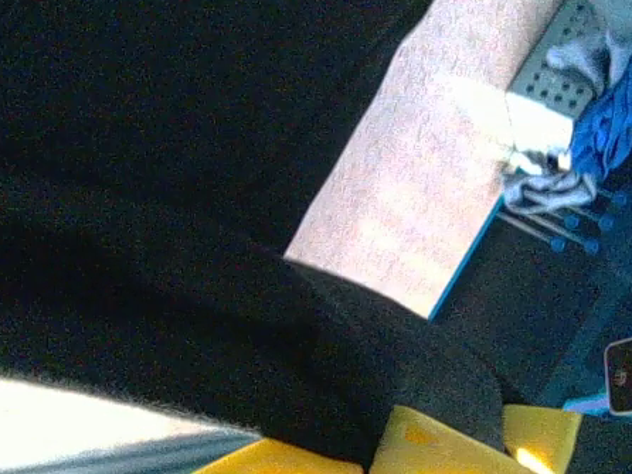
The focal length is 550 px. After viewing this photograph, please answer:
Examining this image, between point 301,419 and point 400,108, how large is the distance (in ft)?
1.21

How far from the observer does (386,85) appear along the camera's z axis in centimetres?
39.5

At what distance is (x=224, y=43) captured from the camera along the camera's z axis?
0.26 meters

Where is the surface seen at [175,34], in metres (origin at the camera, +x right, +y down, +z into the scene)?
(-0.060, -0.088, 0.242)

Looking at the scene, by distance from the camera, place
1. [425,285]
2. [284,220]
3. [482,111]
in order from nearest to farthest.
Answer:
[284,220] → [482,111] → [425,285]

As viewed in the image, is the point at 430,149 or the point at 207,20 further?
the point at 430,149

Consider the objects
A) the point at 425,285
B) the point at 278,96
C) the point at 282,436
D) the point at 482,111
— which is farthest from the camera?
the point at 425,285

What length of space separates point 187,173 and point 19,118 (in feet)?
0.28

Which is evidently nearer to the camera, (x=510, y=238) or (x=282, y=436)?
(x=282, y=436)

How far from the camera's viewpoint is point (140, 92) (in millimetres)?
244

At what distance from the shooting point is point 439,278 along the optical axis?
0.69 meters

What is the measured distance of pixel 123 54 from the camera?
0.23m

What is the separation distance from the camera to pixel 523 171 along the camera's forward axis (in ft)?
2.14

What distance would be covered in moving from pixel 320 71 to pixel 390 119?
0.11 m

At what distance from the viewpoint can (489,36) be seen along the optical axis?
1.566ft

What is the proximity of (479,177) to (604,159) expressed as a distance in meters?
0.14

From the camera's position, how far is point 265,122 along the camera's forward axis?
0.31 metres

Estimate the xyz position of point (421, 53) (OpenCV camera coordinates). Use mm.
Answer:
(80, -138, 408)

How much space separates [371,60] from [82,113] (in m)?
0.19

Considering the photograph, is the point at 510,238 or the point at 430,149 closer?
the point at 430,149

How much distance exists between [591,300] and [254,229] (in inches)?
21.09

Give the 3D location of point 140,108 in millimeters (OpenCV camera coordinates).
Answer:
(-76, -57, 248)

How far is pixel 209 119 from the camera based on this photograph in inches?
10.96
